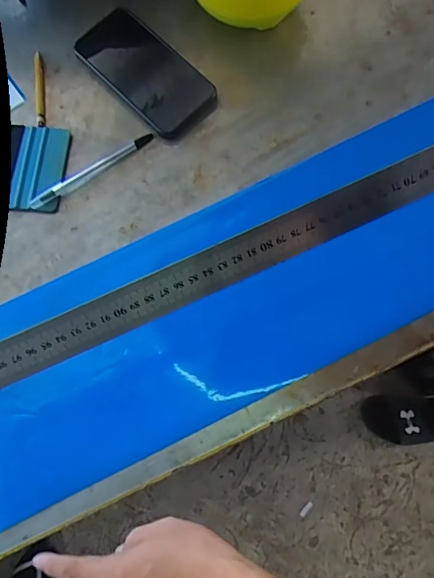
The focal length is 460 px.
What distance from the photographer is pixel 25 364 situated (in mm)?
288

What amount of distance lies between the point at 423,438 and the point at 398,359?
767mm

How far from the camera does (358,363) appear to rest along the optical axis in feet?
1.455

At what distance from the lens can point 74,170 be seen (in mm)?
500

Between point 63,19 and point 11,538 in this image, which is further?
point 63,19

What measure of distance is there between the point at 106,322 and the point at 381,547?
1066mm

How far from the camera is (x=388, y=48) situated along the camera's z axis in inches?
20.31

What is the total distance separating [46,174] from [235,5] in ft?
0.866

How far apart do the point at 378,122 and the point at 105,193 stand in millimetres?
304

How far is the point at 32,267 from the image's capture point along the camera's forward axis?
47.9 cm

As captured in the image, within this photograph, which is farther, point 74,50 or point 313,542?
point 313,542

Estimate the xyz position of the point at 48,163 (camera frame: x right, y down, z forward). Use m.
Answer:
(-0.183, -0.136, 0.499)

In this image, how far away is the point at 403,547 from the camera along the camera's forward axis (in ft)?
3.489

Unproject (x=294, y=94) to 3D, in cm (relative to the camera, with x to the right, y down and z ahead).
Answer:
(8.5, -21.3, 50.6)

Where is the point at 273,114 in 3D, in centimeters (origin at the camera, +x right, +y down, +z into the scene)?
(6.1, -19.0, 50.1)

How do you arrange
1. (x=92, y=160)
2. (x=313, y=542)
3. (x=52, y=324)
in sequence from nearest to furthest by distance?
(x=52, y=324) → (x=92, y=160) → (x=313, y=542)

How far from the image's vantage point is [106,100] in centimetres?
51.9

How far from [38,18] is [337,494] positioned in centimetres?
110.2

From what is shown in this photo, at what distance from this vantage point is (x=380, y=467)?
3.633 feet

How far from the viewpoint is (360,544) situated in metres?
1.068

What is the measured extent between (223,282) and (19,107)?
0.383m

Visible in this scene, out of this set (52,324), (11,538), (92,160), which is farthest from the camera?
(92,160)

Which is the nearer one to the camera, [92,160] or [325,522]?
[92,160]
